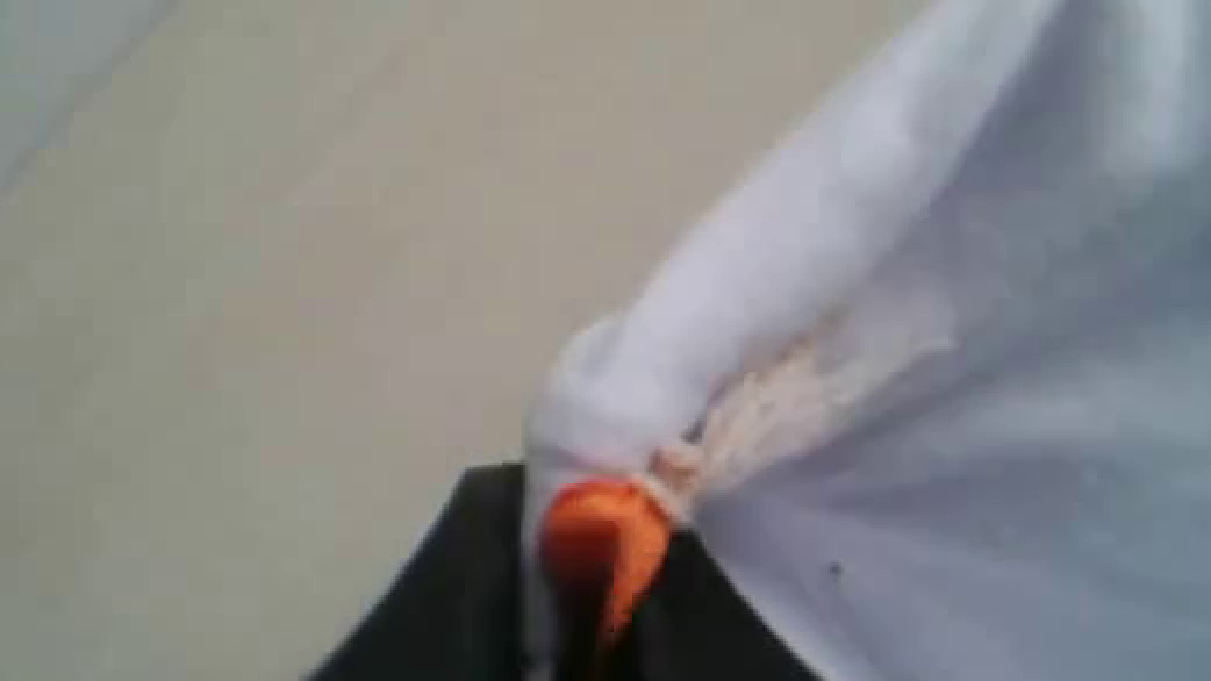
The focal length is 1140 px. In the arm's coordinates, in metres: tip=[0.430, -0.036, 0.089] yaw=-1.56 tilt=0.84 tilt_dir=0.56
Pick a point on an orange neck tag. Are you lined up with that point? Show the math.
Orange neck tag: pixel (600, 542)
Where the gripper would land if it went straight down: (841, 585)
Gap right in the picture ≈ 0.017 m, ignoring height (the point only appears left of the landing spot because of the viewpoint)
Gap up in the picture ≈ -0.001 m
Picture right, in the arm's axes = (cos(yaw), sin(yaw)) = (cos(-1.56), sin(-1.56)) = (0.011, -1.000)
Picture up, in the arm's axes = (-sin(yaw), cos(yaw)) = (1.000, 0.011)
Move = gap right × picture right + gap up × picture up = 0.017 × (0.011, -1.000) + (-0.001) × (1.000, 0.011) = (-0.001, -0.017) m
Target = tip + move = (0.430, -0.036) + (-0.001, -0.017) = (0.429, -0.053) m
Distance to move = √((-0.001)² + (-0.017)²) = 0.017 m
Lined up (within 0.02 m)? 0.017 < 0.02, so yes
